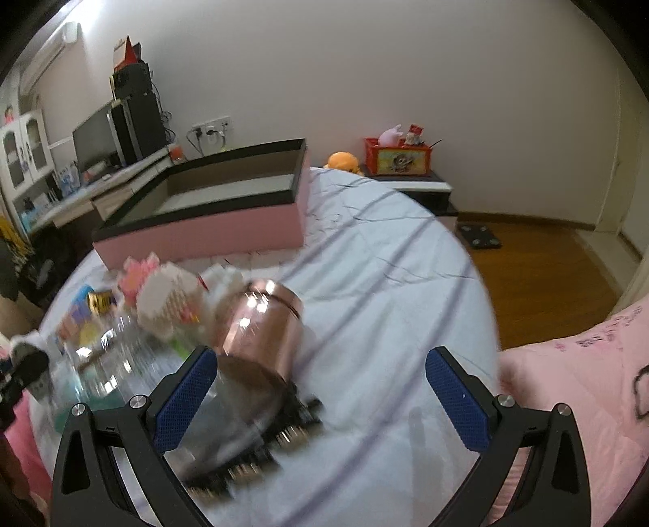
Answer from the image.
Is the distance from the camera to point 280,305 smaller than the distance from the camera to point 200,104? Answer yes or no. Yes
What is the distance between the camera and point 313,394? 126 mm
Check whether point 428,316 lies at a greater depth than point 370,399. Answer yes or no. Yes
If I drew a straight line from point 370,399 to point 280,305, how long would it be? 71 mm
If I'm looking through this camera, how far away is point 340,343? 149 mm
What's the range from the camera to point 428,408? 111 mm
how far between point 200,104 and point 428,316 1508 mm
